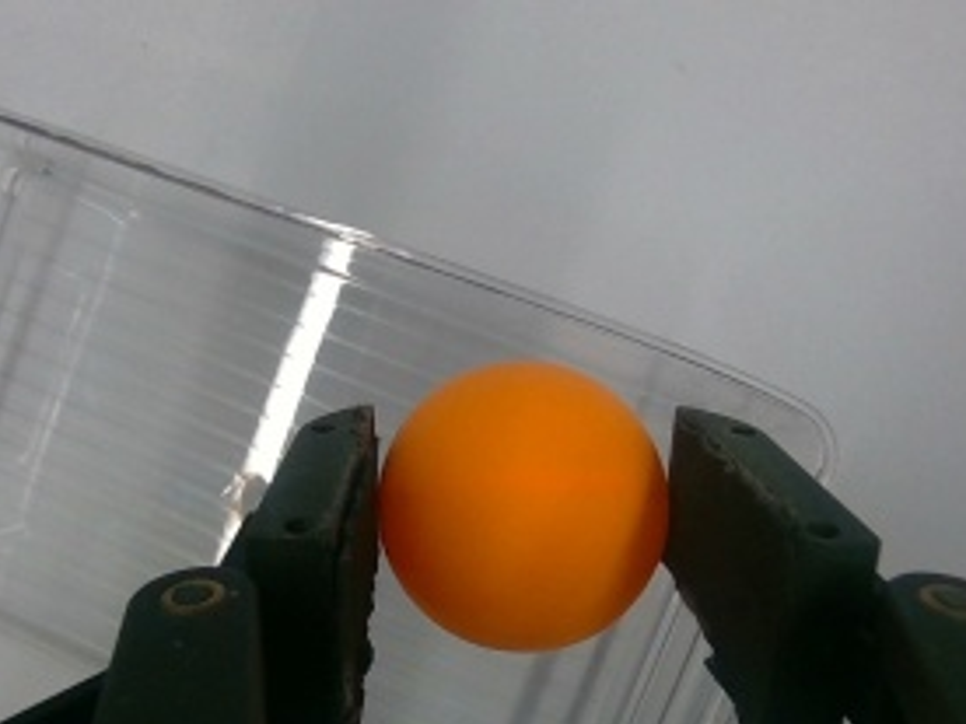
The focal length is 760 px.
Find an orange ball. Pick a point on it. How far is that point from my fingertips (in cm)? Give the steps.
Where the fingertips would meet: at (523, 470), depth ≈ 11.4 cm
Orange ball: at (523, 508), depth ≈ 7.8 cm
Forward = object depth - fingertip depth = 7.8 - 11.4 = -3.6 cm
Right of the fingertips ≈ -0.3 cm
Down from the fingertips ≈ 0.2 cm
Straight-line distance = sqrt(forward^2 + right^2 + down^2) = sqrt((-3.6)^2 + (-0.3)^2 + 0.2^2) = 3.6 cm
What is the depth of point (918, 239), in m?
0.21
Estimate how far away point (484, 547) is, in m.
0.08
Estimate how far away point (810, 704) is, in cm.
7.2
